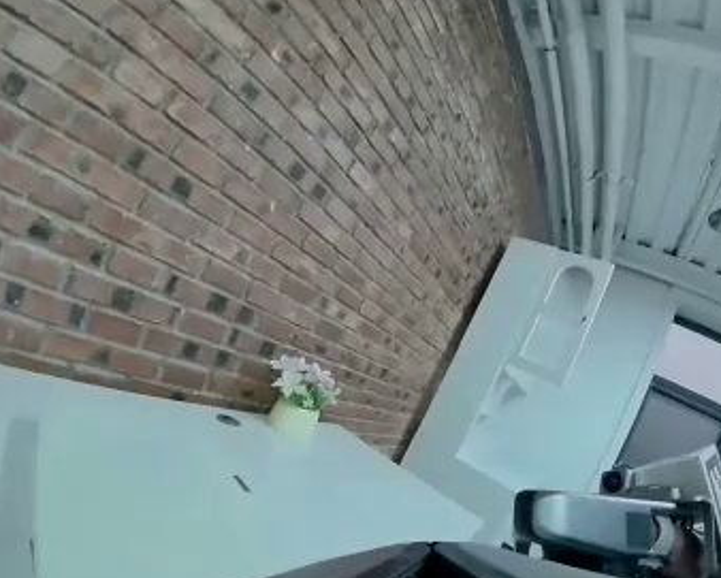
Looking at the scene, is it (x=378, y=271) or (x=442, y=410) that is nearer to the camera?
(x=378, y=271)

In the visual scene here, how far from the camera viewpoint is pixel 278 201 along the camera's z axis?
78.7cm

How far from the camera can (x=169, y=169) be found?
60.9 centimetres

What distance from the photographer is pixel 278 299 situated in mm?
847

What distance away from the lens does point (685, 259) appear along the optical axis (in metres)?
1.92

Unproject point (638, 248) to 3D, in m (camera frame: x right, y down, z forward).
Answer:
(2.342, -0.514, 2.218)

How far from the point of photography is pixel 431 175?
1.15m

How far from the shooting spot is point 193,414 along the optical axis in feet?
2.10

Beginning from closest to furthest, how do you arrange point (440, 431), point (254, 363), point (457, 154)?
1. point (254, 363)
2. point (457, 154)
3. point (440, 431)

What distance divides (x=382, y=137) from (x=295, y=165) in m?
0.30

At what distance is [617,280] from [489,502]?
7.586 feet

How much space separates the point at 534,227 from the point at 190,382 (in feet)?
7.01

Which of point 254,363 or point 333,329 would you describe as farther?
point 333,329

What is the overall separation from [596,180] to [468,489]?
1.96 m

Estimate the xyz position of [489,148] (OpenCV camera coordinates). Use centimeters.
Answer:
(53.1, -64.6, 135.9)

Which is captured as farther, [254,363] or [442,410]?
[442,410]

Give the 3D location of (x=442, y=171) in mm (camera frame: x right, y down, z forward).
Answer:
(283, -440, 1180)

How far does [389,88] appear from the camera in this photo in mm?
912

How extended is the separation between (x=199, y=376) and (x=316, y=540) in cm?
48.8

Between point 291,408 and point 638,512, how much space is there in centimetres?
76.9

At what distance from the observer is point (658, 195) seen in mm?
1749

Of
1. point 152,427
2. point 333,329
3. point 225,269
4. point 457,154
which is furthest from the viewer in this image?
point 457,154

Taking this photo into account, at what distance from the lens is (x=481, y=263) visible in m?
1.60
